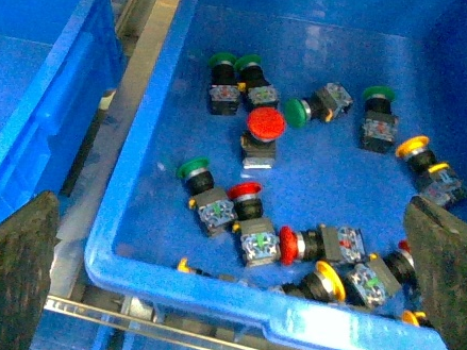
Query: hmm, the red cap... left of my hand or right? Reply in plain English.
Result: To grasp the red cap, the jaws have to slide right.
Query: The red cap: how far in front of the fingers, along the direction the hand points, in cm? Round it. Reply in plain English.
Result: Along the gripper's pointing direction, the red cap lies ahead of the fingertips by 31 centimeters.
